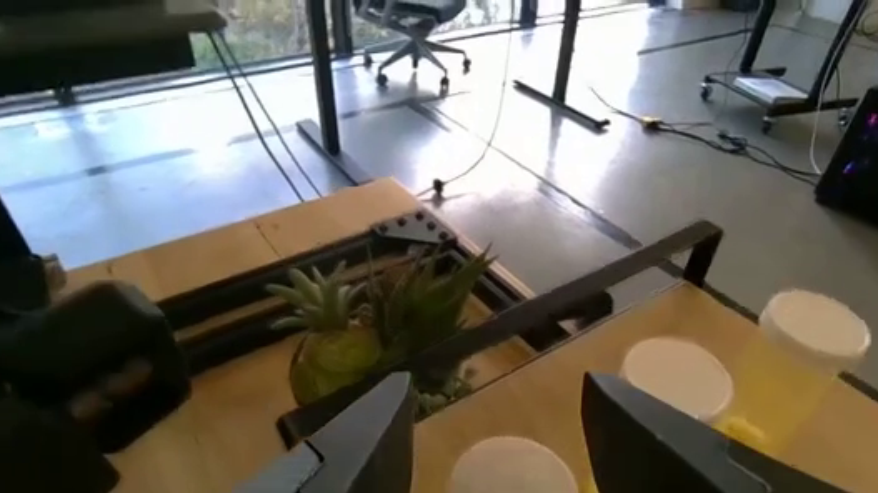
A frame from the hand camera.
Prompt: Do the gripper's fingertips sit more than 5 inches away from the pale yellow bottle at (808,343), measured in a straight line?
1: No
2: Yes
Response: 1: No

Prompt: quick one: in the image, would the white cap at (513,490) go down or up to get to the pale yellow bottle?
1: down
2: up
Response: 2: up

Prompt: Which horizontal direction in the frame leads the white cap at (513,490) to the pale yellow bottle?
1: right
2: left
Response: 1: right

